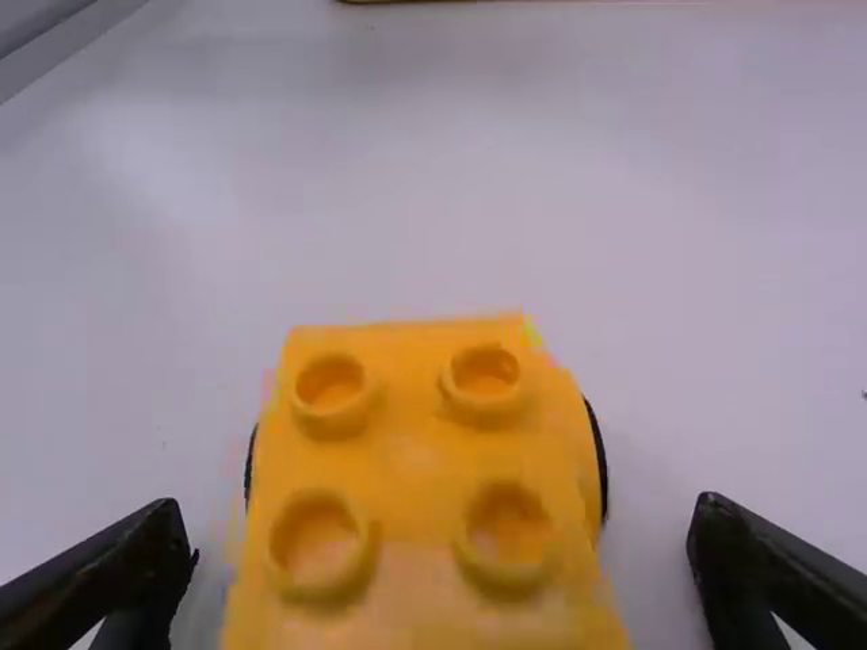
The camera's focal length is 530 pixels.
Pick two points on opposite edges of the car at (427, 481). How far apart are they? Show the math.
True size: about 5.2 cm
Opposite edges: (252, 481), (599, 481)
Size in pixels = 599 - 252 = 347 px
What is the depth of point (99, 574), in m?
0.071
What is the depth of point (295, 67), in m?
0.286
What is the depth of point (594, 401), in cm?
12.7
